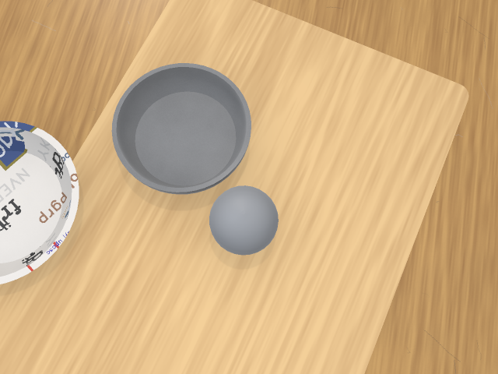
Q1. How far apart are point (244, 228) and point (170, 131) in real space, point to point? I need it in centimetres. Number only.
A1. 9

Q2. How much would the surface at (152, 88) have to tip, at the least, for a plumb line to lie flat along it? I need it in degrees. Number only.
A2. 22

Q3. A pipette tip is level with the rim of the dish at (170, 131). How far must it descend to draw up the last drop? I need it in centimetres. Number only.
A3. 2

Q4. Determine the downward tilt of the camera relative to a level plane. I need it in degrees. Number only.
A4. 74

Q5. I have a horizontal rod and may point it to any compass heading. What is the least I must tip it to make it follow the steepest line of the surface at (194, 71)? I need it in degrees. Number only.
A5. 82

